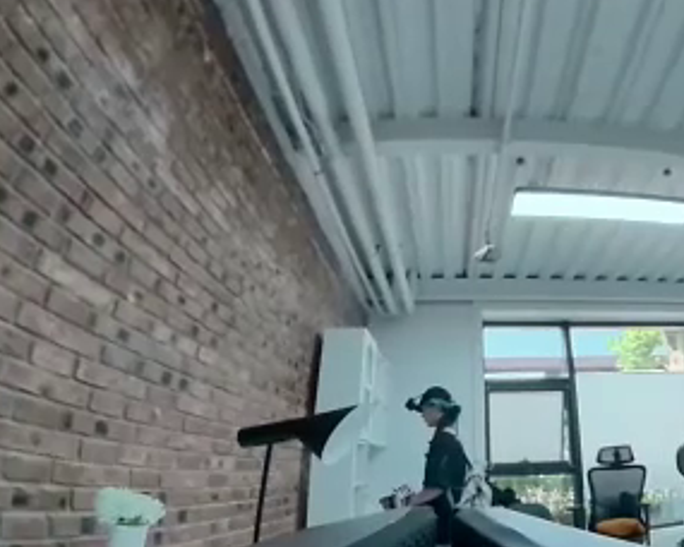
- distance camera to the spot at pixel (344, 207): 231 cm
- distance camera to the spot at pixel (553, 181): 213 cm
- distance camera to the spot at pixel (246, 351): 148 cm
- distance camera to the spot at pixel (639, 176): 186 cm
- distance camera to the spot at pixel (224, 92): 136 cm
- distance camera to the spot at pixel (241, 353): 145 cm
